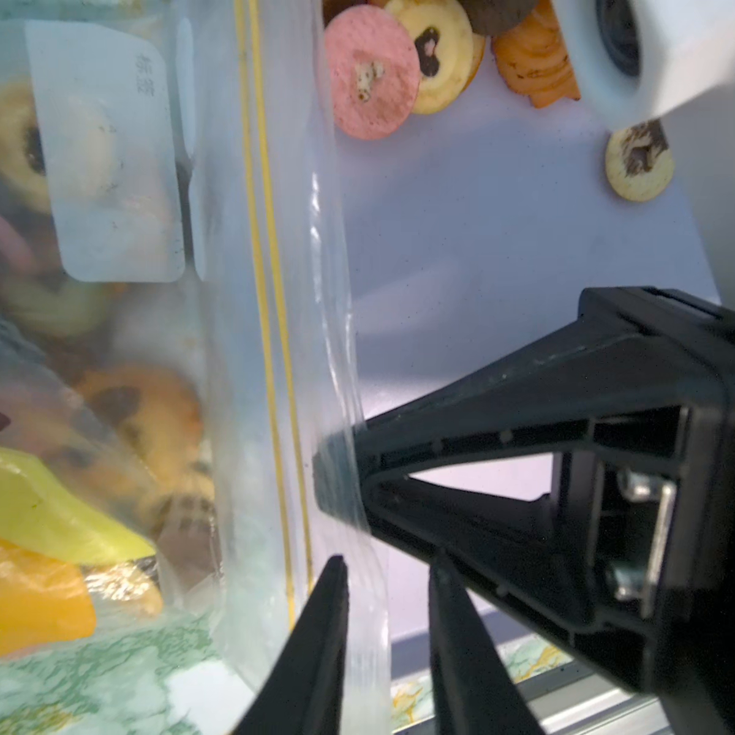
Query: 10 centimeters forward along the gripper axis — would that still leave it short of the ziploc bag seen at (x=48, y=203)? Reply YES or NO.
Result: NO
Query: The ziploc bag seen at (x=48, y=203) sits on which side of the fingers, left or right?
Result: left
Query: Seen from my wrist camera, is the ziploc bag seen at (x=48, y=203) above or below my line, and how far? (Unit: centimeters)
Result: up: 7.0 centimeters
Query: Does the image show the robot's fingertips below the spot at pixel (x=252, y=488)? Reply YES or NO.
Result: YES
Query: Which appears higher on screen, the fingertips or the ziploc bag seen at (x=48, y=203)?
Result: the ziploc bag seen at (x=48, y=203)
